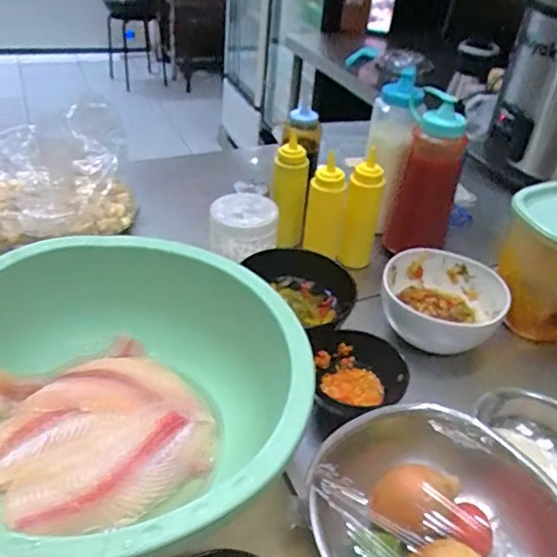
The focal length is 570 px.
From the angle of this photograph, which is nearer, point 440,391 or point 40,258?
point 40,258

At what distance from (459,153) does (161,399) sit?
0.502m

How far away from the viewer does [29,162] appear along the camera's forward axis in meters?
0.726

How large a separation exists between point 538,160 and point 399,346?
519 millimetres

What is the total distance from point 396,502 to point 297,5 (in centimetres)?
199.7

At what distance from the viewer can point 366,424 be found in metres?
0.515

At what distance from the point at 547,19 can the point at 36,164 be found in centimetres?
84.9

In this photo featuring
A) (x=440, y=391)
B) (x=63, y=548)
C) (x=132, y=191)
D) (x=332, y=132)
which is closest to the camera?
(x=63, y=548)

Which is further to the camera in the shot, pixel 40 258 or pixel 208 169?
pixel 208 169

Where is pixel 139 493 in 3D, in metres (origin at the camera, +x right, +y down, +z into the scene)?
(-0.120, 0.186, 0.490)

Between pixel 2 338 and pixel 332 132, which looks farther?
pixel 332 132

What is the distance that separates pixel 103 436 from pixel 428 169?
533mm

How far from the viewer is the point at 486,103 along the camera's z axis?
4.324ft

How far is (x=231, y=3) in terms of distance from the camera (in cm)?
248.3

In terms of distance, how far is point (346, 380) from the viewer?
635 millimetres

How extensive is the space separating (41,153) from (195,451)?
428 mm

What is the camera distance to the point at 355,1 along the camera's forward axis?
5.850 feet

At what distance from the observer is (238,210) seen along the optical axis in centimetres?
73.0

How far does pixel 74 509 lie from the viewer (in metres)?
0.475

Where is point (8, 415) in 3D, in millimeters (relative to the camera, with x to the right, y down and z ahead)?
(-257, 130, 540)

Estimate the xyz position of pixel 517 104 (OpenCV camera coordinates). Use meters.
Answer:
(0.437, -0.319, 1.039)

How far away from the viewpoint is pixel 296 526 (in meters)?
0.485

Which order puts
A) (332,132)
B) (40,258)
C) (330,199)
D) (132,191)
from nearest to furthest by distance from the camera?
(40,258) → (330,199) → (132,191) → (332,132)
